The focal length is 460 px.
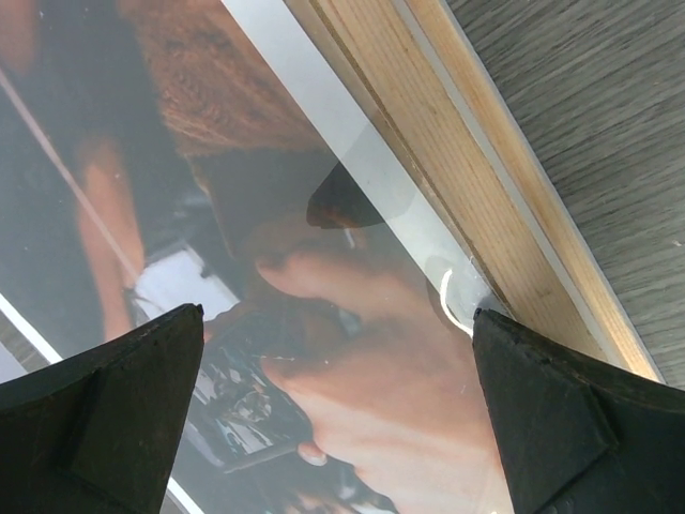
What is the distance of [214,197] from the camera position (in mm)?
178

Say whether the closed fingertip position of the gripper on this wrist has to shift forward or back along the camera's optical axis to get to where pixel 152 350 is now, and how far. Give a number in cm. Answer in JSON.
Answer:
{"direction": "back", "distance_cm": 3.9}

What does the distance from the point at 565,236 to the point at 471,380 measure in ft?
0.22

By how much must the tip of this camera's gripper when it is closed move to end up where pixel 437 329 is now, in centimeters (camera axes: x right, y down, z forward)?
(3.5, 0.7, 1.4)

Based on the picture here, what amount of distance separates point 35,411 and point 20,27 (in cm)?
17.2

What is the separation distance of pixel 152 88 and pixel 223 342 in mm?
118

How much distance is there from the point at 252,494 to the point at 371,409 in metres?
0.14

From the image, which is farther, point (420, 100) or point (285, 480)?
point (285, 480)

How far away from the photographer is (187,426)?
0.28 m

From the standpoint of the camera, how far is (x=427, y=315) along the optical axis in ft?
0.53

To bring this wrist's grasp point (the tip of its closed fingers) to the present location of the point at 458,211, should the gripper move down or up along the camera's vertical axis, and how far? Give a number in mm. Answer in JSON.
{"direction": "up", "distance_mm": 32}

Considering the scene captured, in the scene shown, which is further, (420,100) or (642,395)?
(420,100)

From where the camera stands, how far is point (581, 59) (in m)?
0.11

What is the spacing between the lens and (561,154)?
4.68 inches

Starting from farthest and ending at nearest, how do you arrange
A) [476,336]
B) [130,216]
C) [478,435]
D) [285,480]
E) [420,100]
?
[285,480] → [130,216] → [478,435] → [476,336] → [420,100]

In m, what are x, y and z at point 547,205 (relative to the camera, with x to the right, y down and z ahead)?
(0.055, -0.014, 0.124)

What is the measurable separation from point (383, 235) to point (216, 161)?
6.7cm

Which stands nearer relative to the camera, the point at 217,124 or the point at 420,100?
the point at 420,100

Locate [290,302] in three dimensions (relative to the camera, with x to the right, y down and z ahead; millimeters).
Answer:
(-21, 19, 189)

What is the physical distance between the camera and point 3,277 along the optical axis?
0.29 metres

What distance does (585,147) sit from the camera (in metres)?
0.12

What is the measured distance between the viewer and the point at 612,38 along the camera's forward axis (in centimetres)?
10.3

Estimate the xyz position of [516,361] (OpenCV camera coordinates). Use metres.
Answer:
(0.043, 0.026, 0.113)

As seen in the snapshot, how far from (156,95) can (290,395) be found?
0.464 ft

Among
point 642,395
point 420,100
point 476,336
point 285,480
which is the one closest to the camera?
point 642,395

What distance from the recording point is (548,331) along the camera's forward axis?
0.14 m

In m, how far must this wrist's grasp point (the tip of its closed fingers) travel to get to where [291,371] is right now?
0.07
